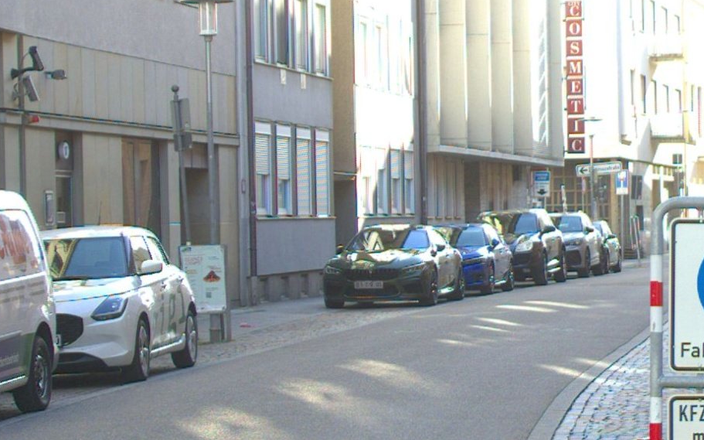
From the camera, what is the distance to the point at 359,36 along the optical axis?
5446 cm

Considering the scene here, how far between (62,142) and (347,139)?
17.0m

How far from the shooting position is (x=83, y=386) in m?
24.7

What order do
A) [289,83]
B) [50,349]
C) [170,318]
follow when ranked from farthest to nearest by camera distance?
[289,83] → [170,318] → [50,349]

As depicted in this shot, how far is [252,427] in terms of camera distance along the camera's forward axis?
62.0ft

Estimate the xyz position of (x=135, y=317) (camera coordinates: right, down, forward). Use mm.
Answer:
(-2000, 897, 24544)

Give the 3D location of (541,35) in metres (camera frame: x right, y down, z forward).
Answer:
(5.41, -5.24, 75.68)

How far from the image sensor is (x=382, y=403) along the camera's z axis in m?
20.9

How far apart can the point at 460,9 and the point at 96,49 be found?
26.4 m

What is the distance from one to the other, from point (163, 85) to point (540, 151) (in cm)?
3444

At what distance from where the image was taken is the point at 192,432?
18429 mm

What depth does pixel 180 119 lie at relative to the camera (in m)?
39.9

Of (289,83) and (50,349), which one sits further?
(289,83)

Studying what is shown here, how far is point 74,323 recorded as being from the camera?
71.3 feet

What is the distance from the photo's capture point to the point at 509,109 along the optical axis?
68586 millimetres

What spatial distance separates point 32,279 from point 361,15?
113 feet

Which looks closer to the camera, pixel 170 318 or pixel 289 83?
pixel 170 318

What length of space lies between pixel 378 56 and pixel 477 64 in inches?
434

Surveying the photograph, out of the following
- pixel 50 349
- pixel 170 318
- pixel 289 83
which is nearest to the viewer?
pixel 50 349

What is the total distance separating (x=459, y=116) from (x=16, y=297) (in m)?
41.9

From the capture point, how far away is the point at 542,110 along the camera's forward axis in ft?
248

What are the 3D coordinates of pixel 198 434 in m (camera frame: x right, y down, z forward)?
(-1.06, 1.48, 18.40)
